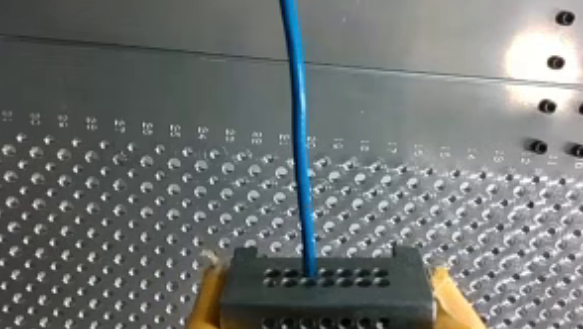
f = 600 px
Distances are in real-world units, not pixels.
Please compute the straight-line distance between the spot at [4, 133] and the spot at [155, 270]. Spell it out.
One hundred forty-eight millimetres.
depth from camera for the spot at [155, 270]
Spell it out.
Four hundred seventy millimetres.
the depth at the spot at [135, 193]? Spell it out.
Four hundred fifty-six millimetres.
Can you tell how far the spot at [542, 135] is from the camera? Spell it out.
Four hundred thirty-four millimetres.
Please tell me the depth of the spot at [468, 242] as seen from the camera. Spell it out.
Four hundred fifty-six millimetres.
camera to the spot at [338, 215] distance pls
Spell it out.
Four hundred fifty-four millimetres.
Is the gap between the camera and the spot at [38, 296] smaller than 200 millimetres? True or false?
False.
